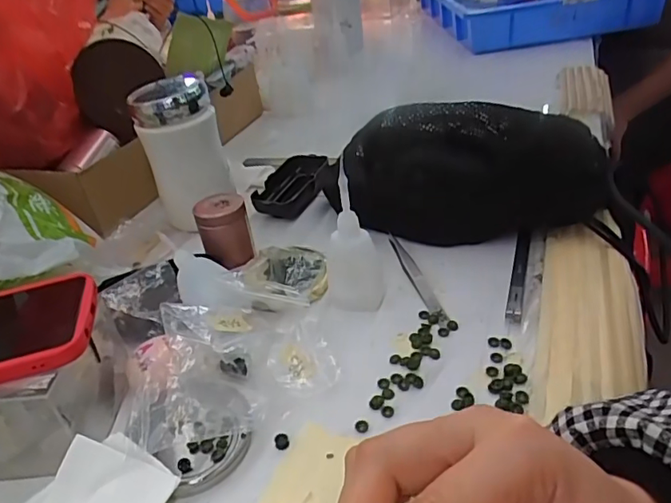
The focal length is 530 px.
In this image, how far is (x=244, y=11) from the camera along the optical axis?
1.174 meters

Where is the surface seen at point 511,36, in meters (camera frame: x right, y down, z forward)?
(0.323, -0.395, 0.973)

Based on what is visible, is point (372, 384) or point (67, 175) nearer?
point (372, 384)

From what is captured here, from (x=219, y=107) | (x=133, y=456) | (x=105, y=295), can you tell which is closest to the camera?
(x=133, y=456)

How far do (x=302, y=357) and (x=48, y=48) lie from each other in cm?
38.1

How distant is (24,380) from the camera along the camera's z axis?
291 mm

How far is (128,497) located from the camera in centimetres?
29.6

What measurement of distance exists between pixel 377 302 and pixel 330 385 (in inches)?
3.72

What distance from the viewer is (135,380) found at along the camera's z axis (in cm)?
36.6

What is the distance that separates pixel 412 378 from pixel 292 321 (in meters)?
0.108

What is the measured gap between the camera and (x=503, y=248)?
46.9 centimetres

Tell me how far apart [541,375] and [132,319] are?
0.975 feet

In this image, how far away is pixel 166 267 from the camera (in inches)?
17.19

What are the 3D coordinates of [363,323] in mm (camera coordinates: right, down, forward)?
(22, 56, 411)

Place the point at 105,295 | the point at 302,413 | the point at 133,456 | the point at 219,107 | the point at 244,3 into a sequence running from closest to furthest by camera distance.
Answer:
1. the point at 133,456
2. the point at 302,413
3. the point at 105,295
4. the point at 219,107
5. the point at 244,3

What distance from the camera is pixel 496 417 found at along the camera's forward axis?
0.183m

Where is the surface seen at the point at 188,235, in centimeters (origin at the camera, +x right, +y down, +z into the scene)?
(-15.0, -1.6, 54.4)

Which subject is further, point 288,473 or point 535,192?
point 535,192

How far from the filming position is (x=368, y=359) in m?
0.371

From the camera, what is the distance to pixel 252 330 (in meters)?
0.390

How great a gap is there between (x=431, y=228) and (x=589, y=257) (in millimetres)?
129

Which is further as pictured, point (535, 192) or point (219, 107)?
point (219, 107)

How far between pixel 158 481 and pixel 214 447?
0.039 m
